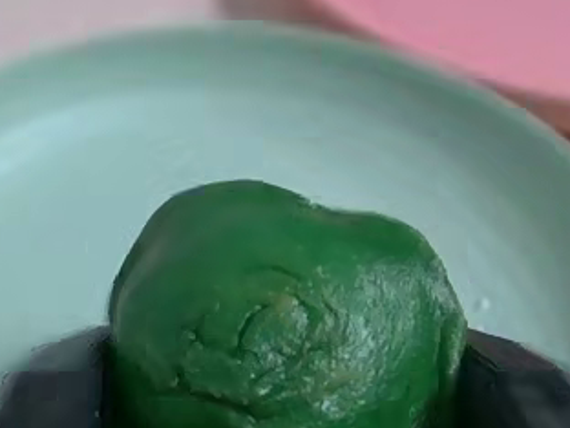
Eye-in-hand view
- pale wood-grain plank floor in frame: N
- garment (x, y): No garment in view
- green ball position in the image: (280,383)
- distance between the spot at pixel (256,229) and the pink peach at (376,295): Can't see any pink peach
